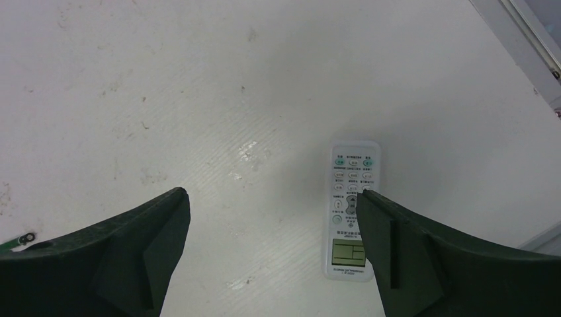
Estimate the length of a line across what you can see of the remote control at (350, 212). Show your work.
True span ≈ 13.1 cm
Edges: (346, 280), (355, 140)
Apparent span = √((355 - 346)² + (280 - 140)²) = 140 px
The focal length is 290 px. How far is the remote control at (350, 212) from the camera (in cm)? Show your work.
Distance from the camera = focal length × true span / apparent span = 290 × 13.1 / 140 = 27.1 cm
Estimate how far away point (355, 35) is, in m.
0.278
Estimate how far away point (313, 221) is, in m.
0.288
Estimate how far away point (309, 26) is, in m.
0.282
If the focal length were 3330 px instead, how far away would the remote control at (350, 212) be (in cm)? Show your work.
Distance from the camera = focal length × true span / apparent span = 3330 × 13.1 / 140 = 311.6 cm
